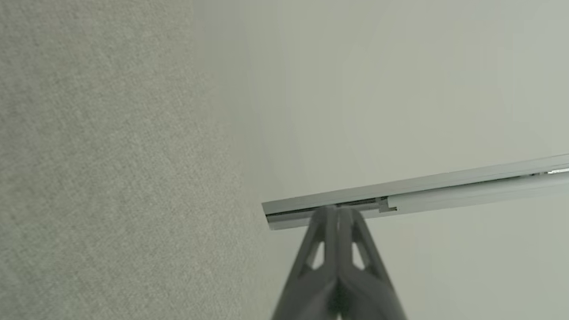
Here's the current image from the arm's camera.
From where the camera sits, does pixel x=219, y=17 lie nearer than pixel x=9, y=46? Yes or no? No
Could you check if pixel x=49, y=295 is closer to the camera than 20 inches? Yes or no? Yes
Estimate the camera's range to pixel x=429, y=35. Approx. 23.4 inches
